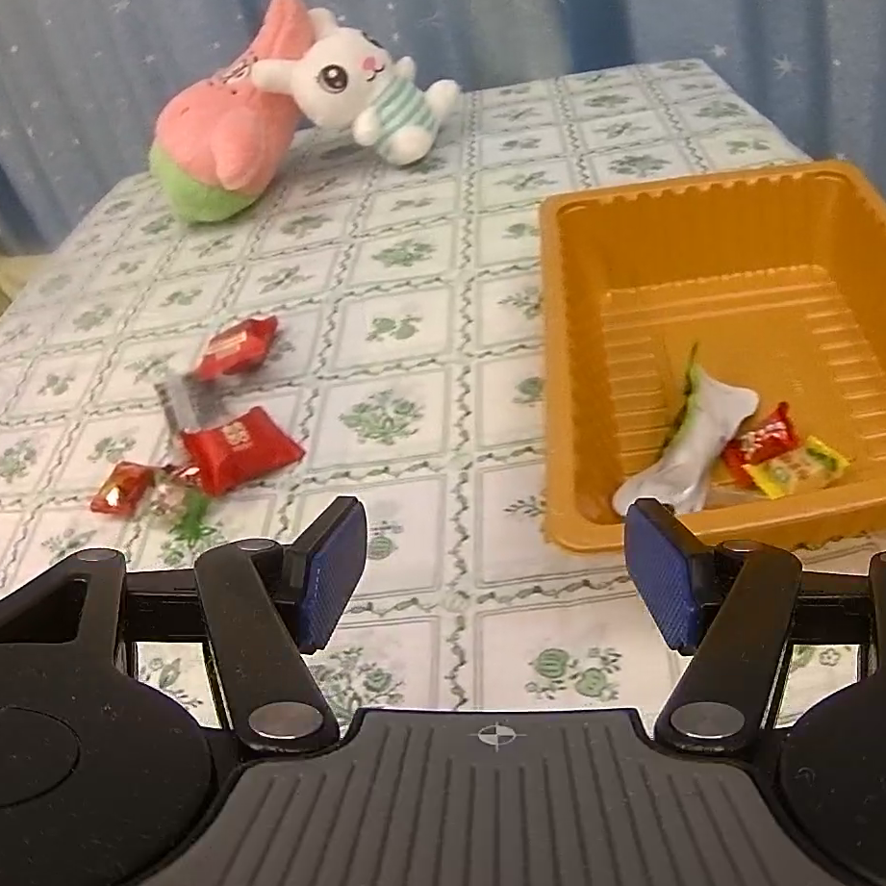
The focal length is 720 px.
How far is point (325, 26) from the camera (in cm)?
67.9
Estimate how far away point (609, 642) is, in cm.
28.6
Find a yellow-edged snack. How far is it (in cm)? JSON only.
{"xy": [810, 467], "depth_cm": 31.4}
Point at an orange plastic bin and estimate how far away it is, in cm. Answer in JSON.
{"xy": [798, 285], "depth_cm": 44.5}
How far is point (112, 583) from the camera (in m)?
0.08
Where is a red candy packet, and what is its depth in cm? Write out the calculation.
Location: (243, 449)
Endpoints: (231, 420), (255, 478)
Span in pixels = sqrt((255 - 231)^2 + (478 - 420)^2) = 63 px
Actual span: about 3.6 cm
Depth = focal length * actual span / span in pixels = 720 * 3.6 / 63 = 41.1 cm
